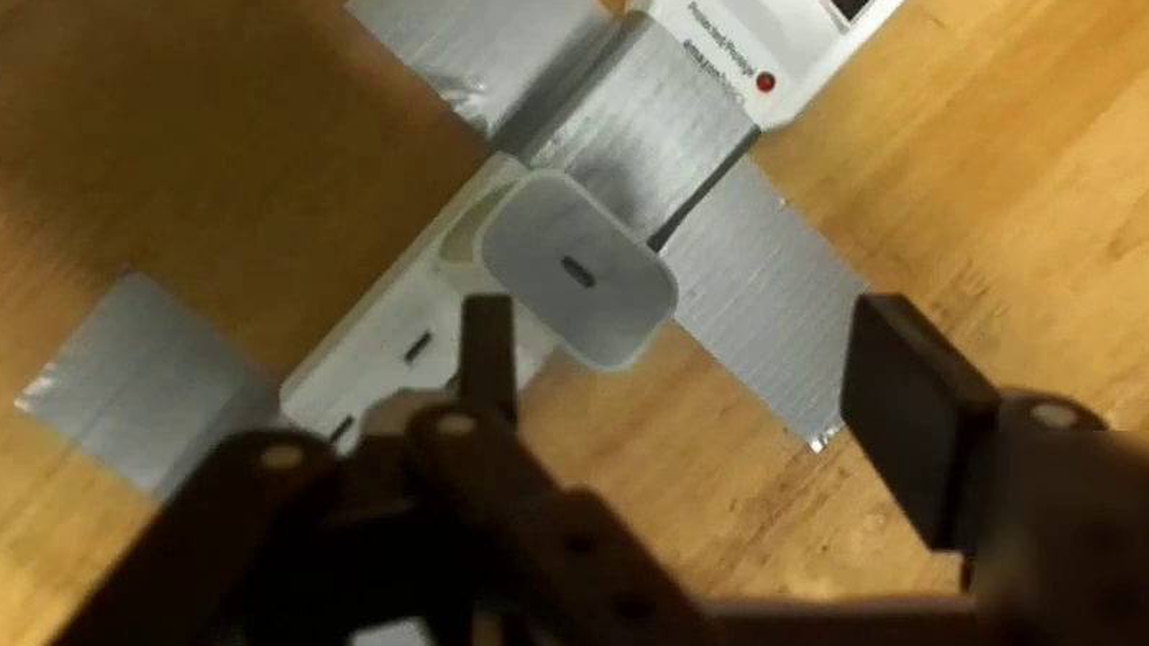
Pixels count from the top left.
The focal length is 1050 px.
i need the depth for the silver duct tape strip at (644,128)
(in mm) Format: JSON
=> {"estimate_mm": 256}
